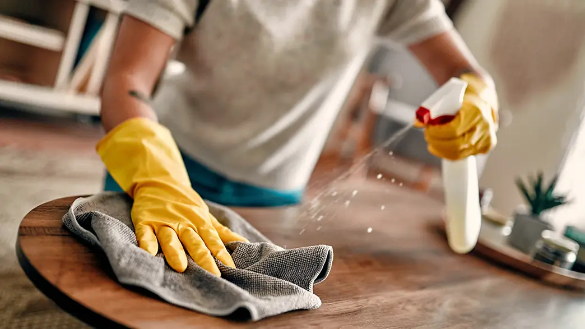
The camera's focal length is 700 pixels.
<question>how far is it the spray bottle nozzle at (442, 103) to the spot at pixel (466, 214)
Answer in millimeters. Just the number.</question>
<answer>192</answer>
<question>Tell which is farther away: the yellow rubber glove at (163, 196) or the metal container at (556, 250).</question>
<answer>metal container</answer>
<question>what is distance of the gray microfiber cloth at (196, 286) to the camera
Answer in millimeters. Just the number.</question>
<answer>780</answer>
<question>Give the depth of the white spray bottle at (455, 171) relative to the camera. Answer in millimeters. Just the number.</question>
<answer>1099</answer>
